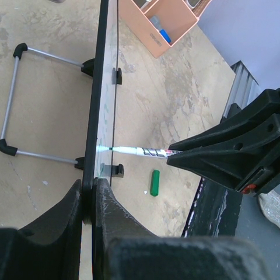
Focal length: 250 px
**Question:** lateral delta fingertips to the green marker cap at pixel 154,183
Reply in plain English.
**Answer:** Seen from the wrist camera, the green marker cap at pixel 154,183 is offset from the fingertips by 85mm to the right.

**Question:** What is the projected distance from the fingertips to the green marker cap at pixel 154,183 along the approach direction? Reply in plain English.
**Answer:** Projected onto the approach axis, the distance from the fingertips to the green marker cap at pixel 154,183 comes to 144mm.

